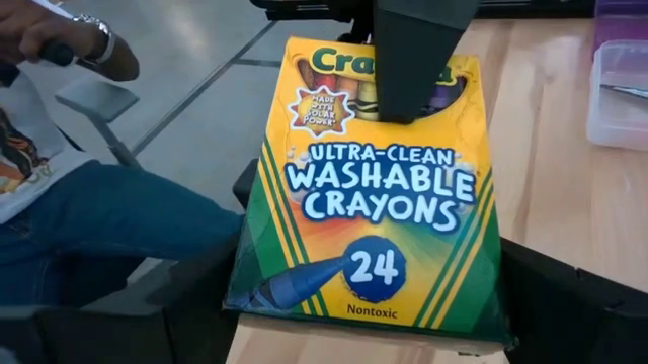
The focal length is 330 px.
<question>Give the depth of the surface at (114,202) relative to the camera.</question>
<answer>0.648 m</answer>
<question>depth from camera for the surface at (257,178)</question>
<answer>0.095 m</answer>
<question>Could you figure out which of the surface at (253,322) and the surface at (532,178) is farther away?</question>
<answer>the surface at (532,178)</answer>
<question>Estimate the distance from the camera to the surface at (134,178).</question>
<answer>0.699 m</answer>
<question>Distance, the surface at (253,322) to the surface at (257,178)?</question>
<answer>0.039 m</answer>
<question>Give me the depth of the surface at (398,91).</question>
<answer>0.103 m</answer>
